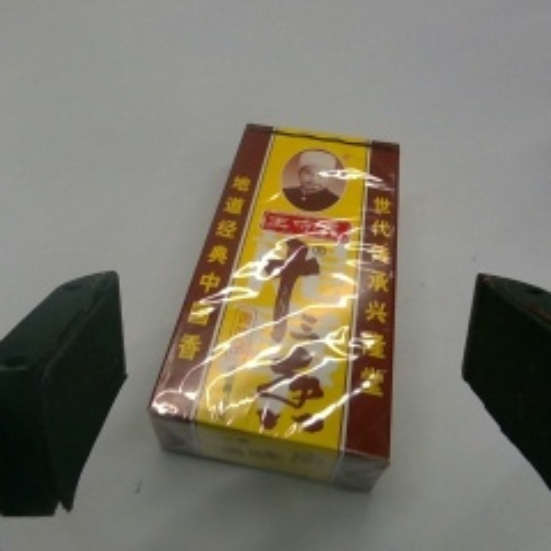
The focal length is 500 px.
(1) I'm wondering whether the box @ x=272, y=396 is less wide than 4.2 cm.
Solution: no
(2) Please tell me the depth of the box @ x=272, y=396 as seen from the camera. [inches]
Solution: 5 in
